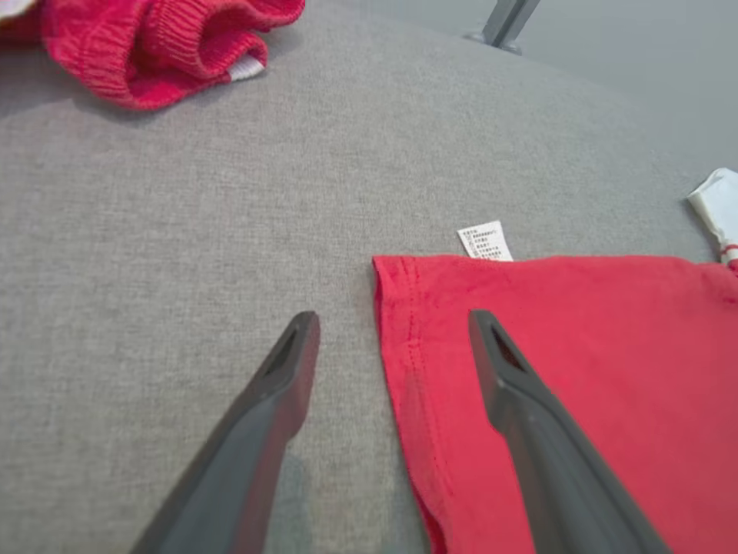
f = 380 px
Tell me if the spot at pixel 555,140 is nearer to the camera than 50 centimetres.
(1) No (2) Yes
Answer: 2
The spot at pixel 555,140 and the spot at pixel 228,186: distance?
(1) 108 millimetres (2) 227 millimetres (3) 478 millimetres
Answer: 2
